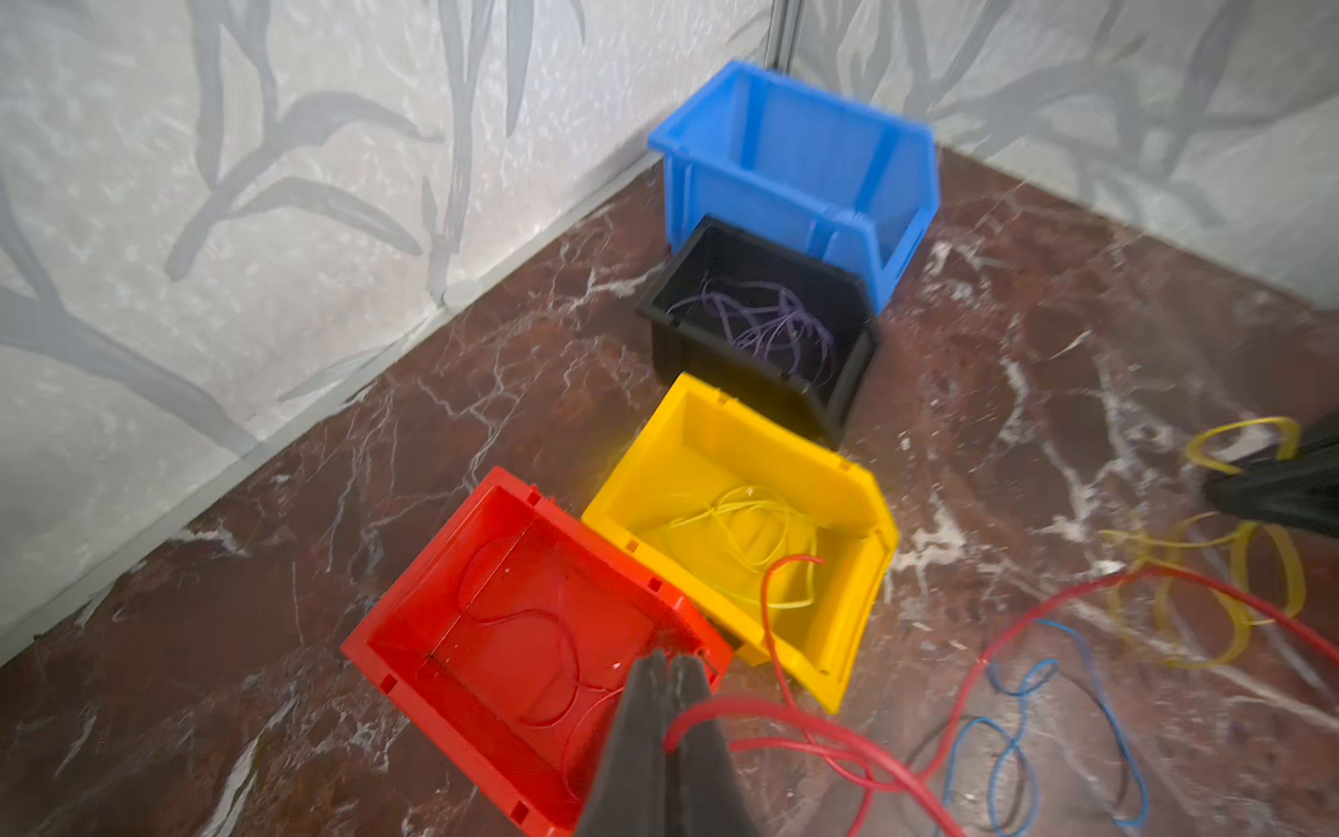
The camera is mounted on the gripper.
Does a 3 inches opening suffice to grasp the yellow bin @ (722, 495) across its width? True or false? False.
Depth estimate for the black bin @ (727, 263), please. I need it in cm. Approximately 42 centimetres.
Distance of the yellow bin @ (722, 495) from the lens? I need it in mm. Approximately 369 millimetres.
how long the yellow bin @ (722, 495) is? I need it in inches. Approximately 7 inches.
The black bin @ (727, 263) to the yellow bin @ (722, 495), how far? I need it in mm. Approximately 197 millimetres.
